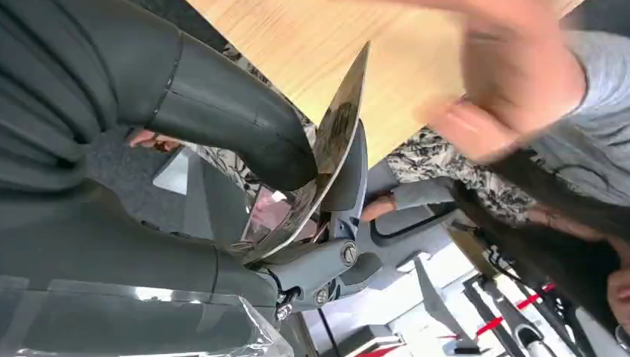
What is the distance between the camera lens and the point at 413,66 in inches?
17.51

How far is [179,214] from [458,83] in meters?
1.396

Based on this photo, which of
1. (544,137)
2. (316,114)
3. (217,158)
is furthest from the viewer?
(217,158)

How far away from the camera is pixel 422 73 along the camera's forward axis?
461 mm

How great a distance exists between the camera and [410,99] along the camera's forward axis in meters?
0.488

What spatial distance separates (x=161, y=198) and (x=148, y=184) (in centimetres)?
10.9

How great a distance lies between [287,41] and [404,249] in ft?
10.315

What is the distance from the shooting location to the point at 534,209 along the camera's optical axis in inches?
25.73

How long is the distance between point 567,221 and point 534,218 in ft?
0.182

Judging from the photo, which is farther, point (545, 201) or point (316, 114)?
point (545, 201)

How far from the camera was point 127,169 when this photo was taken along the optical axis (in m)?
1.243

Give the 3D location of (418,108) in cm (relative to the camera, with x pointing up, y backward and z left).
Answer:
(10.9, -51.0, -16.1)

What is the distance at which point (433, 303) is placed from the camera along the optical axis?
3.168m

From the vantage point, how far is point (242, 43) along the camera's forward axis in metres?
0.325

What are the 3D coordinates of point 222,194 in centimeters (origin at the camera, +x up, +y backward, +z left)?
(-5.3, -109.2, 30.7)

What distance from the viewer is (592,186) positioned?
54.9 centimetres

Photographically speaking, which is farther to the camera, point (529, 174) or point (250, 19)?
point (529, 174)

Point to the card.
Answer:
(333, 133)
